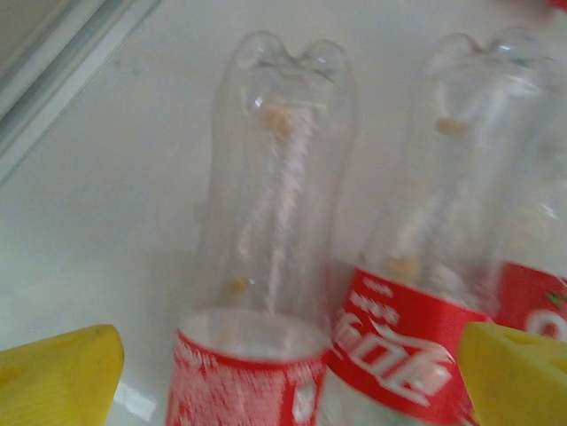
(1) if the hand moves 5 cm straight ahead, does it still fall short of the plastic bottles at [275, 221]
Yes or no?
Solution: Yes.
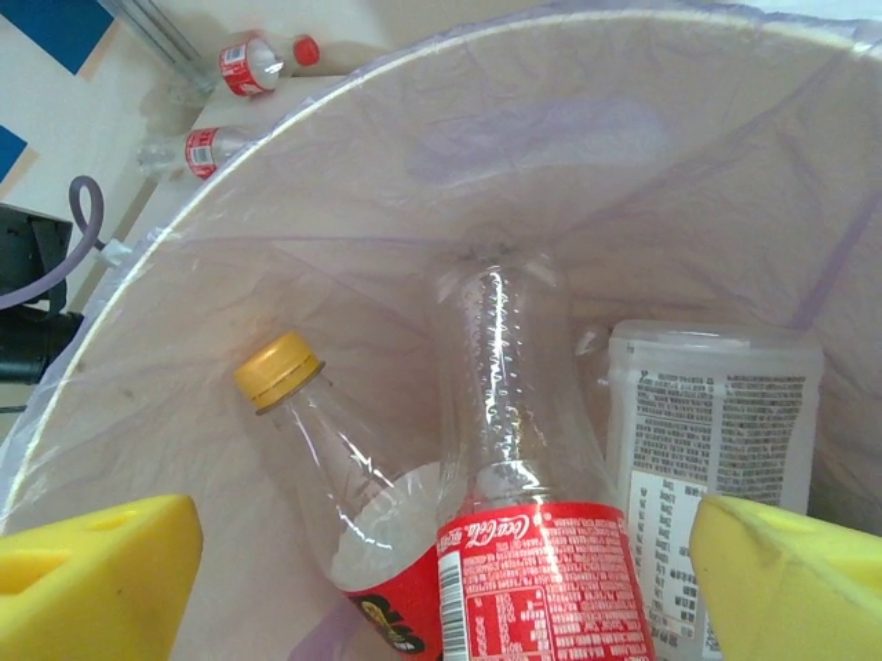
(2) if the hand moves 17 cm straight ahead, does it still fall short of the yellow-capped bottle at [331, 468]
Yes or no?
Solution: No.
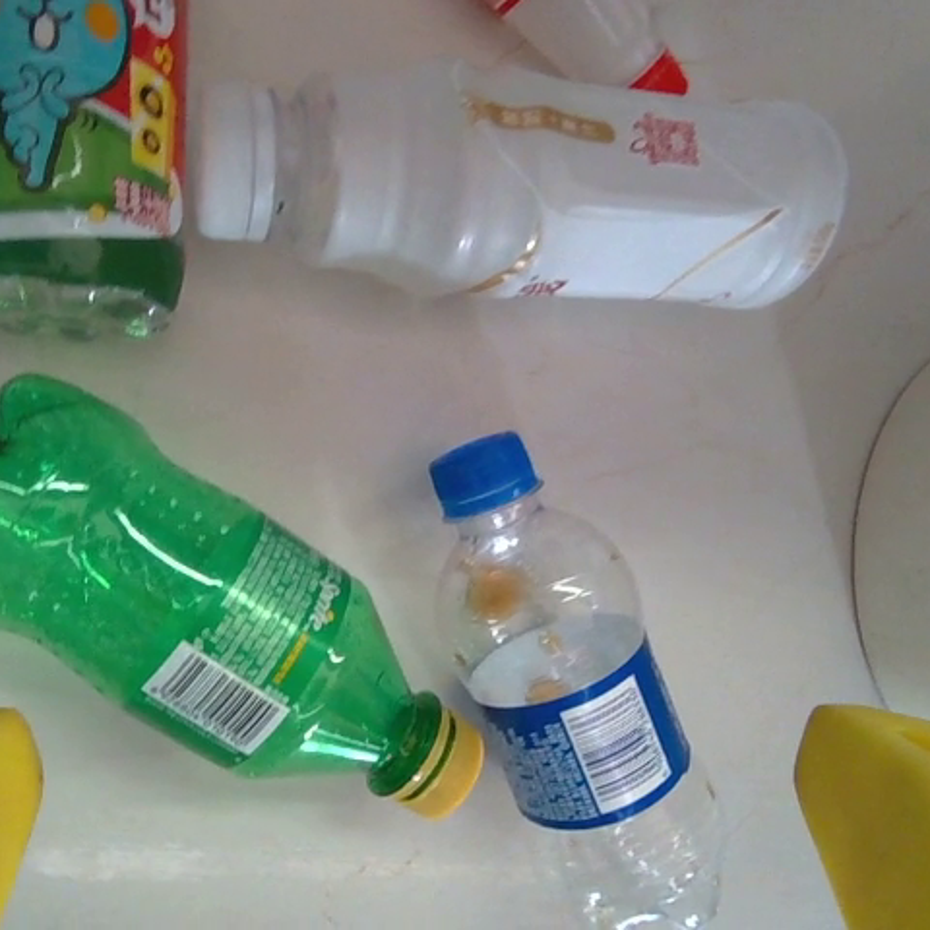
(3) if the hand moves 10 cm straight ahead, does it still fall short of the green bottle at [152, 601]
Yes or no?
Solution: No.
